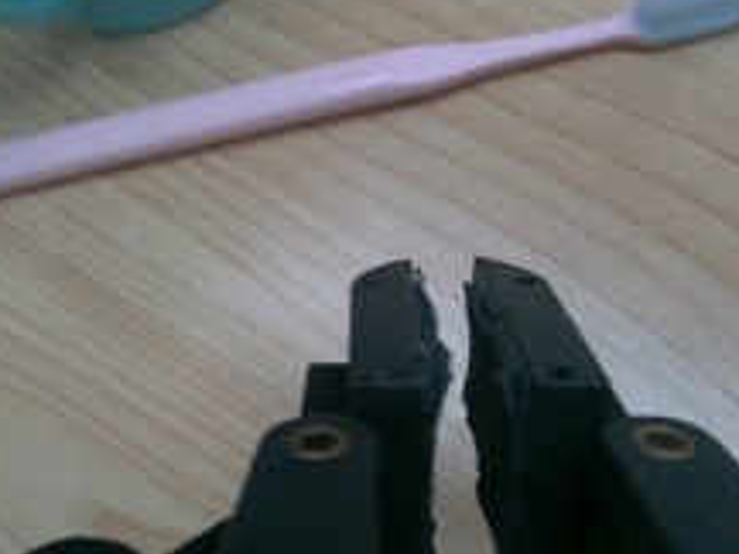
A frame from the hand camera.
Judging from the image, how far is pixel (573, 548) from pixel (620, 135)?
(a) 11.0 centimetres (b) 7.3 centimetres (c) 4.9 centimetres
a

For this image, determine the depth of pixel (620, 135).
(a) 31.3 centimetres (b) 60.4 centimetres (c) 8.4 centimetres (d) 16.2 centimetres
d

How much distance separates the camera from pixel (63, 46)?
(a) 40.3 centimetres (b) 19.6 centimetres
b

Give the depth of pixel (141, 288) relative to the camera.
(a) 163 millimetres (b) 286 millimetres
a

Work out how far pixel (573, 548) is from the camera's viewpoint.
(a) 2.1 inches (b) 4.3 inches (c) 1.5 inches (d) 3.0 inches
d

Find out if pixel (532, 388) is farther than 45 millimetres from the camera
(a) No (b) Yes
b

